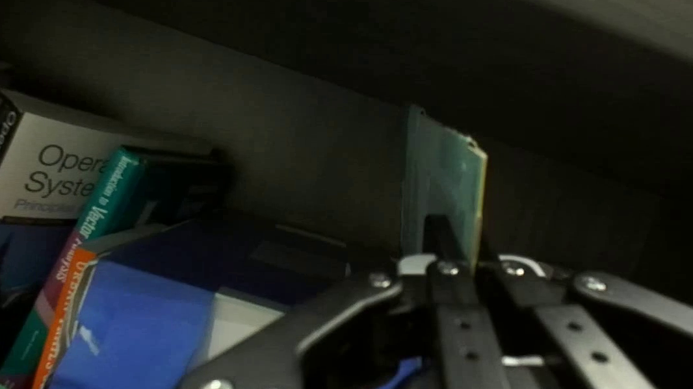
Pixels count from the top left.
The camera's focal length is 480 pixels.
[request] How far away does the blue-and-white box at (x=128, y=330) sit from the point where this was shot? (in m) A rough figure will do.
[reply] 0.25
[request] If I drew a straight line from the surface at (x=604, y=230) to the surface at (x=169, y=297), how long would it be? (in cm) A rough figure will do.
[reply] 47
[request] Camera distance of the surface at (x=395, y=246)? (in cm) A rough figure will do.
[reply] 52
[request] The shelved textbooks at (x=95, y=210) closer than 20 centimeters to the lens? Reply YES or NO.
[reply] NO
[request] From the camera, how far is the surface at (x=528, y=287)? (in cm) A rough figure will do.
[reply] 12
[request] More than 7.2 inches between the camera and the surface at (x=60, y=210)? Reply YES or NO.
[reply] YES
